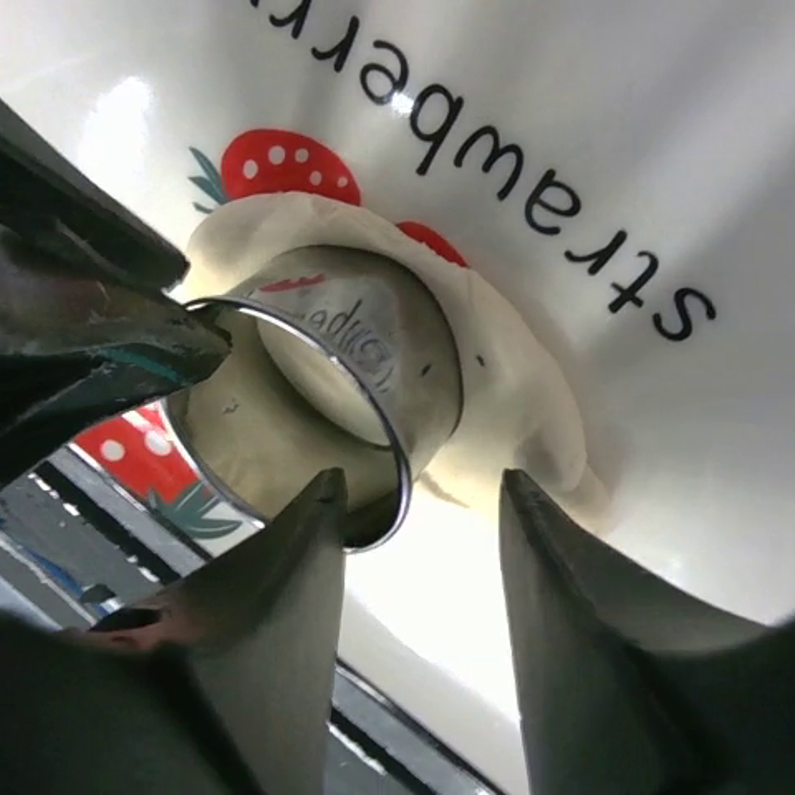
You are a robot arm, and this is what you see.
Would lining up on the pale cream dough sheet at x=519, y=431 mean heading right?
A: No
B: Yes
B
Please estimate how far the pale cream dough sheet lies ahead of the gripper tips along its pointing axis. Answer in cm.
0.5 cm.
